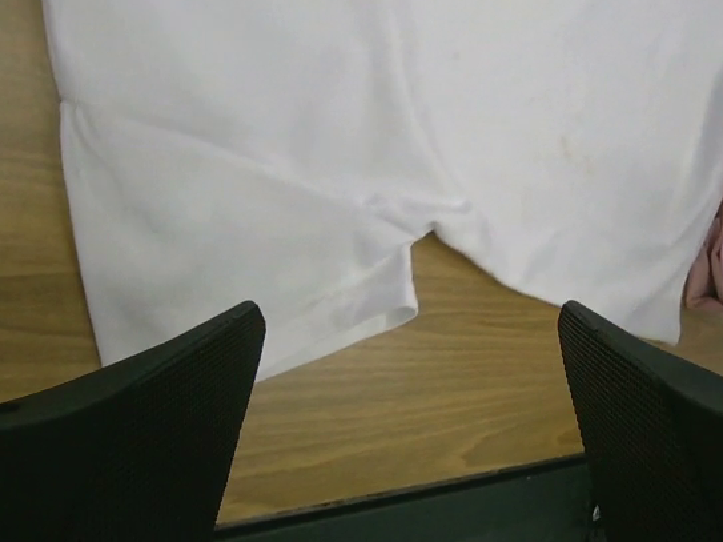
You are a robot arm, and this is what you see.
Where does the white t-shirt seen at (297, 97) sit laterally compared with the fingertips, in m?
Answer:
I'd say 0.058 metres left.
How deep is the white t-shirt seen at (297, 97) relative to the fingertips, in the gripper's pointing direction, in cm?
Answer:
Approx. 13.9 centimetres.
